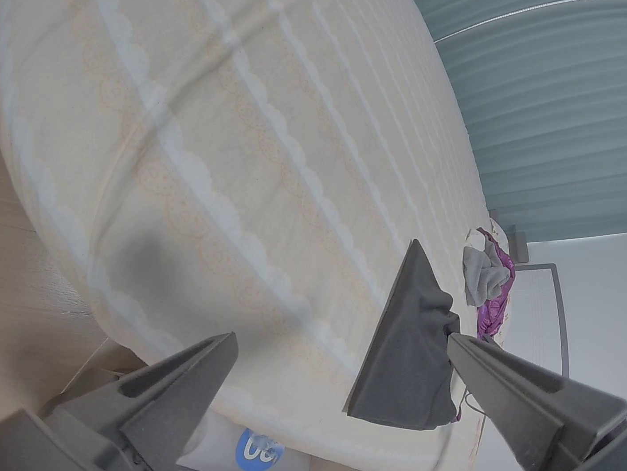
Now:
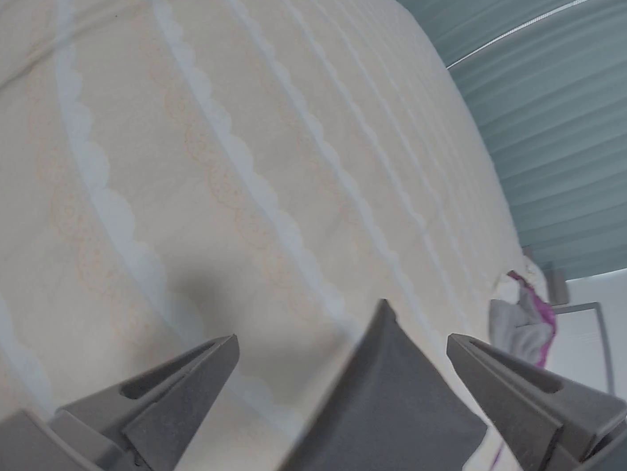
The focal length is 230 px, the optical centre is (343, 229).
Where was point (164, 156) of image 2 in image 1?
[324, 149]
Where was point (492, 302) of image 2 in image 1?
[465, 248]
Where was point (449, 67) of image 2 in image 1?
[436, 42]
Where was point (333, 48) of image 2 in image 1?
[374, 56]
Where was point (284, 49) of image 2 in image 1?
[353, 65]
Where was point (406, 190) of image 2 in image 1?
[417, 165]
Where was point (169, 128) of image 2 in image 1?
[322, 131]
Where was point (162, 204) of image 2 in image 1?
[330, 178]
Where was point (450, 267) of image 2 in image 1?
[441, 219]
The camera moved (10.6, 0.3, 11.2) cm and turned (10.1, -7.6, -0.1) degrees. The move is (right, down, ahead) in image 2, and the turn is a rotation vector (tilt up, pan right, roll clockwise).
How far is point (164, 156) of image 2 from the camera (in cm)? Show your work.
Same point in image 1: (324, 149)
Lens distortion: too large to triangulate
Estimated depth: about 10.1 cm
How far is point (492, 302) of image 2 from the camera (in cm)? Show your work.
Same point in image 1: (465, 248)
Lens distortion: too large to triangulate
Estimated depth: about 41.5 cm
